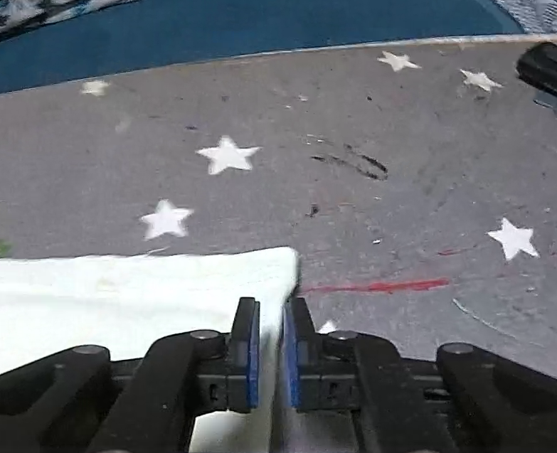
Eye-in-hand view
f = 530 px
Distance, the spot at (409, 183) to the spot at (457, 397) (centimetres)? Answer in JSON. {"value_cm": 17.7}
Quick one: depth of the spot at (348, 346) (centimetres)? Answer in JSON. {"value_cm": 10.7}
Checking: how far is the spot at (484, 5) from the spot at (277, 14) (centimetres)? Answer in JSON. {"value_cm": 48.3}
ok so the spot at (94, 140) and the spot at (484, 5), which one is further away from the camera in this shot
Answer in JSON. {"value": "spot at (484, 5)"}
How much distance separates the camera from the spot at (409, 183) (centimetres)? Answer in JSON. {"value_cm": 24.5}
